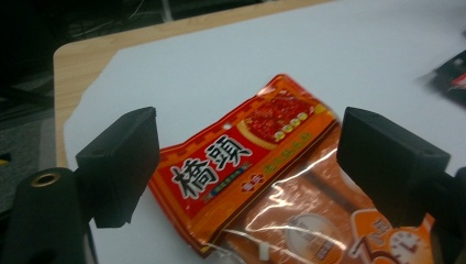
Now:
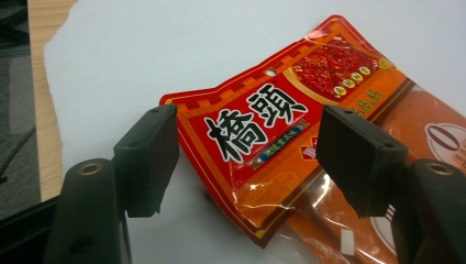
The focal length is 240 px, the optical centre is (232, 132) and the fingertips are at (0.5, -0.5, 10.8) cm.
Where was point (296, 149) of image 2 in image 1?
[237, 184]
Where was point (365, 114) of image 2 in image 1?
[295, 153]
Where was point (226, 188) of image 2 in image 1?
[183, 218]
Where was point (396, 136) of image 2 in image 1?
[316, 168]
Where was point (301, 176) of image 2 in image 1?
[237, 205]
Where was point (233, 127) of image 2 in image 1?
[193, 171]
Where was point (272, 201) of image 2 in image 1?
[214, 225]
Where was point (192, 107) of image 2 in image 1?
[162, 160]
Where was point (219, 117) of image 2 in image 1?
[184, 165]
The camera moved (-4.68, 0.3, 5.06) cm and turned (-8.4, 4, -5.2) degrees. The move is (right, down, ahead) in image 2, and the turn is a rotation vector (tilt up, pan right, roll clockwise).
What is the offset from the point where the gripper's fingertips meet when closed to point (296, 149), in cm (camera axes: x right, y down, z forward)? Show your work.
In image 1: (237, 184)
Lens distortion: small
With the camera's turn undone = (237, 184) rotated by (8.4, -4, 5.2) degrees = (217, 148)
Parallax in x = 217 - 296 = -79 px
Pixels from centre = 217 - 232 = -15 px
Depth = (focal length · move right - pixels from centre · move ahead) / parallax = (240 · (-4.68) - (-15) · 5.06) / (-79) = (-1123.2 - (-75.9)) / (-79) = -1047.3 / (-79) = 13.3 cm
Right of the camera = (x - centre x) · depth / focal length = (296 - 232) · 13.3 / 240 = 3.5 cm
Down from the camera = (y - centre y) · depth / focal length = (149 - 132) · 13.3 / 240 = 0.9 cm
Offset = (right, down, depth) - fingertips = (3.5, 0.9, 13.3) - (0.5, -0.5, 10.8) = (3.0, 1.4, 2.5) cm
Is that point where the fingertips would close? no
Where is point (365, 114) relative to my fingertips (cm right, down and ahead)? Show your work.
In image 1: (295, 153)
Lens distortion: small
With the camera's turn undone = (295, 153) rotated by (8.4, -4, 5.2) degrees = (277, 122)
Parallax in x = 277 - 365 = -88 px
Pixels from centre = 277 - 232 = 45 px
Depth = (focal length · move right - pixels from centre · move ahead) / parallax = (240 · (-4.68) - 45 · 5.06) / (-88) = (-1123.2 - 227.7) / (-88) = -1350.9 / (-88) = 15.4 cm
Right of the camera = (x - centre x) · depth / focal length = (365 - 232) · 15.4 / 240 = 8.5 cm
Down from the camera = (y - centre y) · depth / focal length = (114 - 132) · 15.4 / 240 = -1.2 cm
Offset = (right, down, depth) - fingertips = (8.5, -1.2, 15.4) - (0.5, -0.5, 10.8) = (8.0, -0.7, 4.6) cm
Is that point where the fingertips would close? no
